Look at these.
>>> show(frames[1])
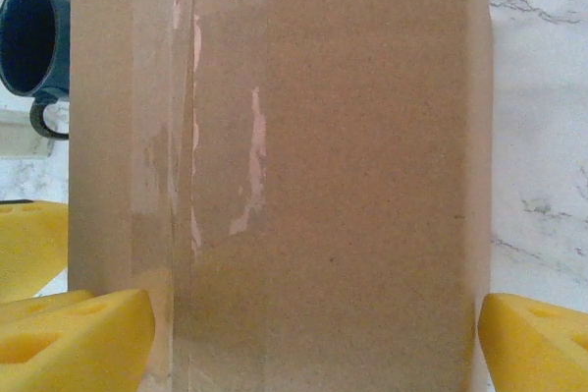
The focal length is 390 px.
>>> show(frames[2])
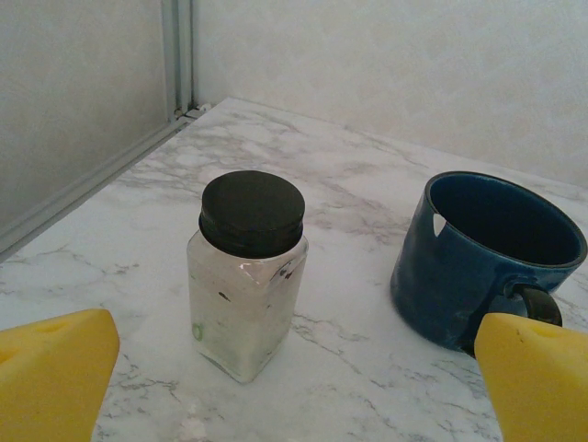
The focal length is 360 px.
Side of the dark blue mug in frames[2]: right.
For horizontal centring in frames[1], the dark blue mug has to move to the right.
